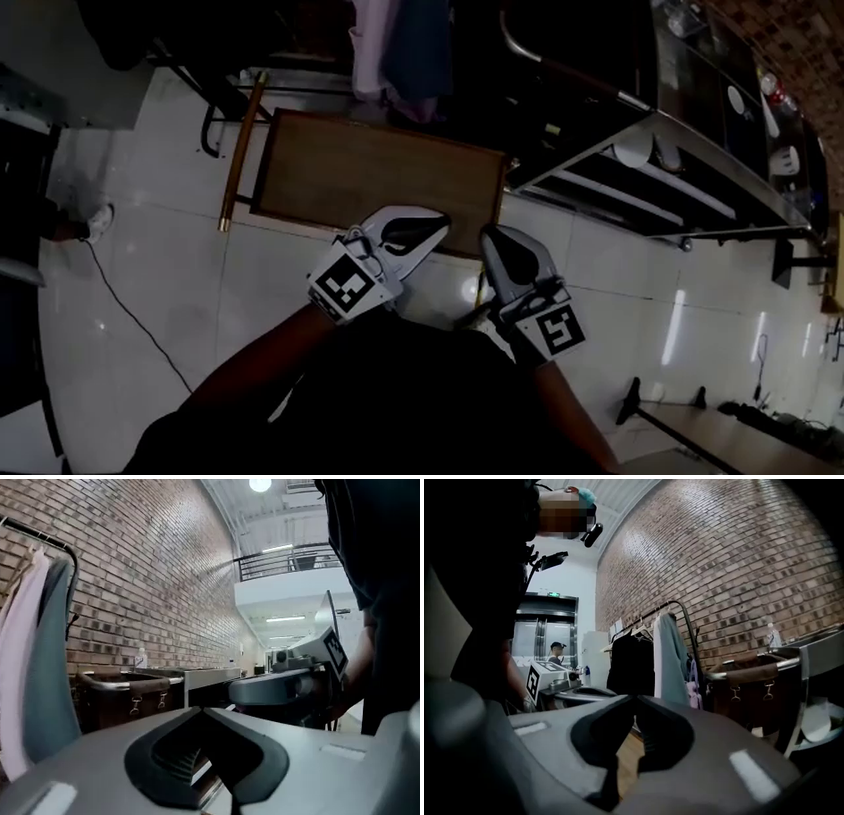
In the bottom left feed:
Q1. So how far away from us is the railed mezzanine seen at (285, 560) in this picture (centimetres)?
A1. roughly 276.5cm

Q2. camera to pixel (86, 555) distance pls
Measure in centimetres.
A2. roughly 48.1cm

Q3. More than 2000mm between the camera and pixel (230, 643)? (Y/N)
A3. Y

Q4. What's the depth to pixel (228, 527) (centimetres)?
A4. roughly 337.0cm

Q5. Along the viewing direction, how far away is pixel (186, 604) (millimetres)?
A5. roughly 1339mm

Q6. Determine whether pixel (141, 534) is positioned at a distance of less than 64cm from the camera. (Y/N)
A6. N

